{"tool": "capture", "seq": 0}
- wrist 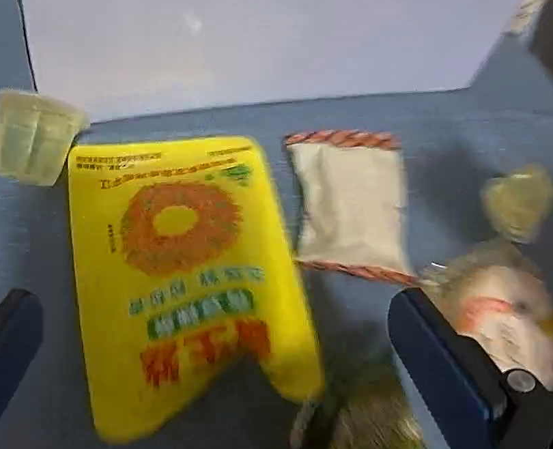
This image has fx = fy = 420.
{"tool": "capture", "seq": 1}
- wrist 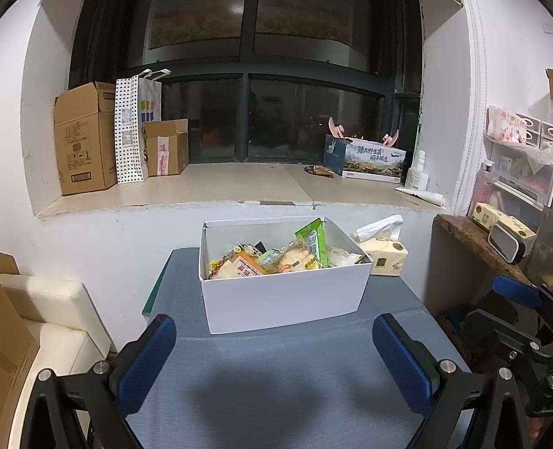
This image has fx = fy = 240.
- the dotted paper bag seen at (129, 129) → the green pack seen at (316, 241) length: 73.7 cm
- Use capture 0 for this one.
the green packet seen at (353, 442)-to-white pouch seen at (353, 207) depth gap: 6.9 cm
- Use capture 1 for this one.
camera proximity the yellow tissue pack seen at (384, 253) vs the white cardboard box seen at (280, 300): The white cardboard box
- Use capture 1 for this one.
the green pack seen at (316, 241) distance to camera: 45.6 cm
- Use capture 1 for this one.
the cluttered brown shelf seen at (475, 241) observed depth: 52.5 cm
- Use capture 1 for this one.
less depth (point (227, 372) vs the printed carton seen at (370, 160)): Point (227, 372)
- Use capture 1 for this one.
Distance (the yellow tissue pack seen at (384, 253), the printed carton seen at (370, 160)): 53.6 cm
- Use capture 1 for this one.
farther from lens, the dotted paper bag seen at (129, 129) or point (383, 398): The dotted paper bag seen at (129, 129)
